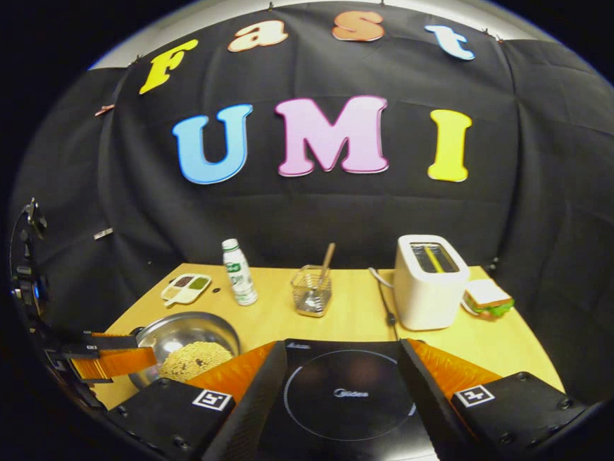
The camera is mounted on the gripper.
Query: The surface at (221, 210) from the surface at (490, 200), distance?
Result: Approx. 41.8 inches.
Query: I'd like the distance from the camera to the surface at (221, 210).
Result: Approx. 32.8 inches.
Query: How far is the surface at (270, 273) to the surface at (353, 176)?
Result: Approx. 18.3 inches.
Query: Let me know the depth of the surface at (405, 411).
Result: Approx. 7.7 inches.
Query: dist the surface at (322, 214) to the surface at (405, 411)?
Result: Approx. 28.0 inches.
Query: From the camera, how far is the surface at (490, 200)?
Result: Approx. 26.3 inches.
